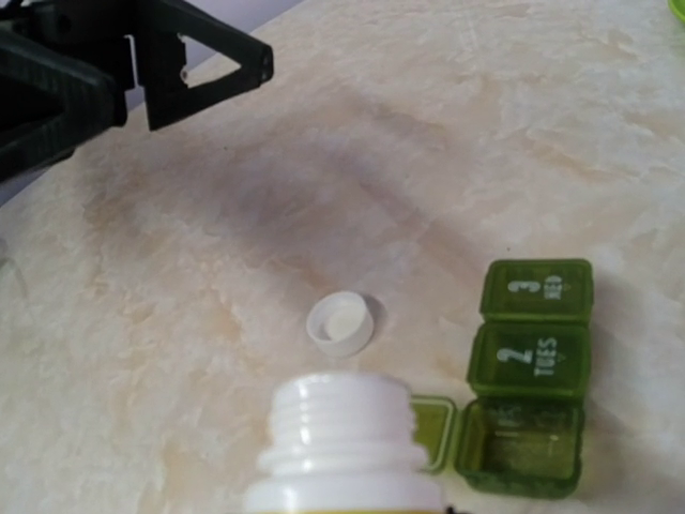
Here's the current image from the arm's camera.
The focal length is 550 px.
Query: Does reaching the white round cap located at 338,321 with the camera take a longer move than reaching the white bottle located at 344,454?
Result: Yes.
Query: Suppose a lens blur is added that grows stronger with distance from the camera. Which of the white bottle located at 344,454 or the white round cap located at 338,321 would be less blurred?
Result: The white bottle.
